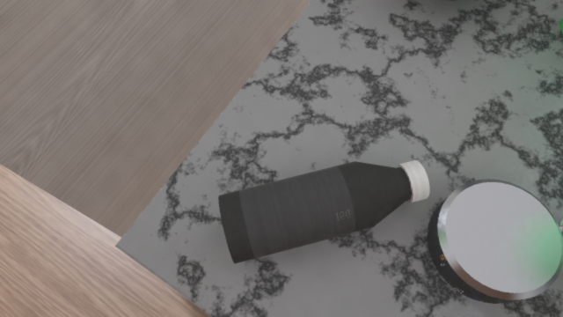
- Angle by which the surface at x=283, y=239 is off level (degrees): 57
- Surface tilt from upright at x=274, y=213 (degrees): 79
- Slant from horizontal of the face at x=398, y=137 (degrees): 0
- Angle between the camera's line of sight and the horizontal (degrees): 66
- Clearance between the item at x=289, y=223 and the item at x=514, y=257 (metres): 0.011
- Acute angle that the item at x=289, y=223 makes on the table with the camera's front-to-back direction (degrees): 80
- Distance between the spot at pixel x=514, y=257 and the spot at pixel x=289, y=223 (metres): 0.152
